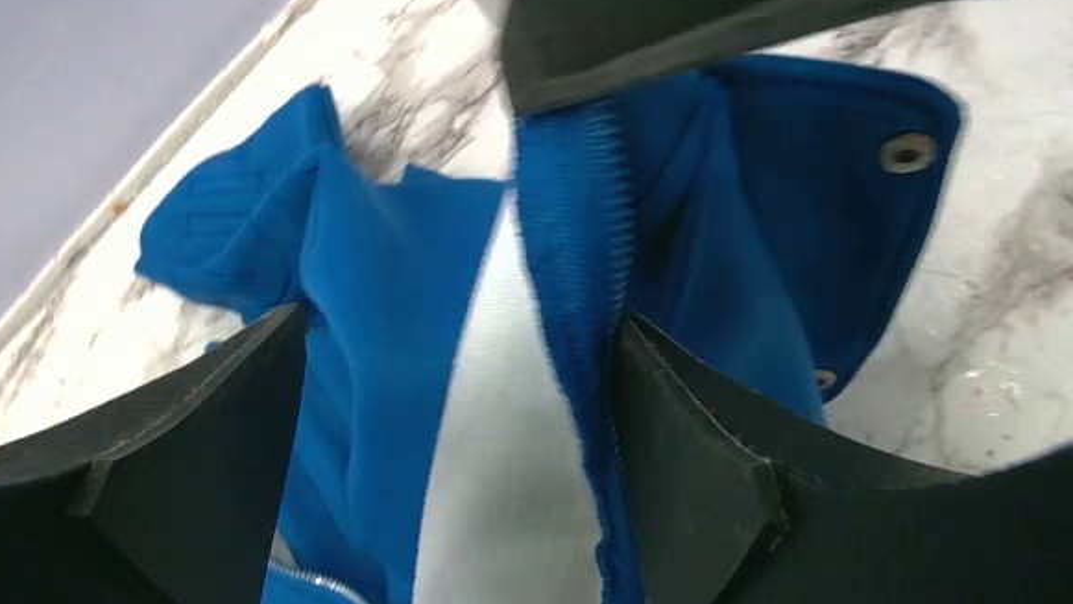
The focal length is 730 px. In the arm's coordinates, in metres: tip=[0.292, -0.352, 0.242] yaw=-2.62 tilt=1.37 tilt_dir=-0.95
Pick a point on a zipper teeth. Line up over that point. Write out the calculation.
Zipper teeth: at (303, 575)
Spot straight below the gripper: (693, 474)
Error right in the image: about -0.150 m
Error up in the image: about -0.042 m
Image right, in the arm's axes = (cos(yaw), sin(yaw)) = (cos(-2.62), sin(-2.62)) = (-0.867, -0.498)
Image up, in the arm's axes = (-sin(yaw), cos(yaw)) = (0.498, -0.867)
Move = error right * image right + error up * image up = -0.150 * (-0.867, -0.498) + (-0.042) * (0.498, -0.867) = (0.109, 0.111) m
Target = tip + move = (0.292, -0.352) + (0.109, 0.111) = (0.401, -0.241) m
Distance to move = sqrt(0.109^2 + 0.111^2) = 0.156 m
Already lined up (within 0.02 m)? 0.156 >= 0.02, so no
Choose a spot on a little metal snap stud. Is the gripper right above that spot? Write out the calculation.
Little metal snap stud: at (907, 154)
Spot straight below the gripper: (693, 474)
Error right in the image: about 0.097 m
Error up in the image: about 0.052 m
Image right, in the arm's axes = (cos(yaw), sin(yaw)) = (cos(-2.62), sin(-2.62)) = (-0.867, -0.498)
Image up, in the arm's axes = (-sin(yaw), cos(yaw)) = (0.498, -0.867)
Move = error right * image right + error up * image up = 0.097 * (-0.867, -0.498) + 0.052 * (0.498, -0.867) = (-0.058, -0.093) m
Target = tip + move = (0.292, -0.352) + (-0.058, -0.093) = (0.234, -0.445) m
Distance to move = sqrt((-0.058)^2 + (-0.093)^2) = 0.110 m
Lined up (within 0.02 m)? 0.110 >= 0.02, so no
